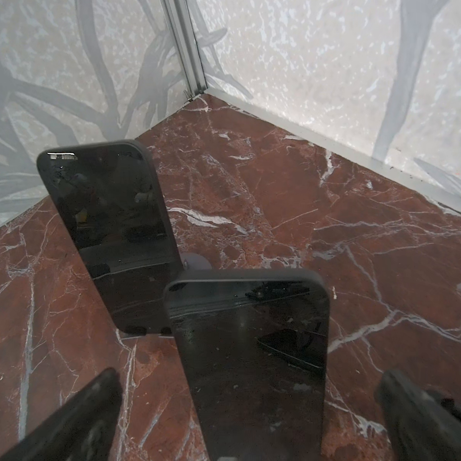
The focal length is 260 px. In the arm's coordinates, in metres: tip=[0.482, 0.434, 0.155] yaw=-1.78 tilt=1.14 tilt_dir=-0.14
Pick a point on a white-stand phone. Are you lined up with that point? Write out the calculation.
White-stand phone: at (246, 339)
Going straight down, the gripper lands at: (259, 402)
Offset right in the image ≈ -0.002 m
Offset up in the image ≈ 0.019 m
Image right, in the arm's axes = (cos(yaw), sin(yaw)) = (cos(-1.78), sin(-1.78)) = (-0.208, -0.978)
Image up, in the arm's axes = (-sin(yaw), cos(yaw)) = (0.978, -0.208)
Move = offset right × image right + offset up × image up = -0.002 × (-0.208, -0.978) + 0.019 × (0.978, -0.208) = (0.019, -0.002) m
Goal = tip + move = (0.482, 0.434) + (0.019, -0.002) = (0.501, 0.432) m
Length of the move = √(0.019² + (-0.002)²) = 0.019 m
Lined up (within 0.02 m)? 0.019 < 0.02, so yes
